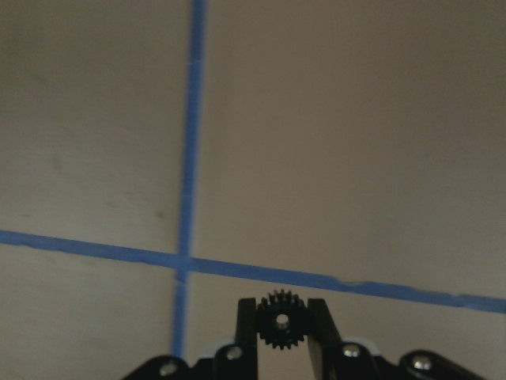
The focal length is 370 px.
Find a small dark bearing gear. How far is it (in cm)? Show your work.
Location: (281, 316)
Endpoints: (282, 290), (282, 349)
Span in pixels = 349 - 290 = 59 px
Real span: about 2.4 cm
Distance = focal length * real span / span in pixels = 370 * 2.4 / 59 = 15.1 cm
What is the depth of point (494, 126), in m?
0.235
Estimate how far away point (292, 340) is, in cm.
14.7
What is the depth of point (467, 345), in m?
0.250
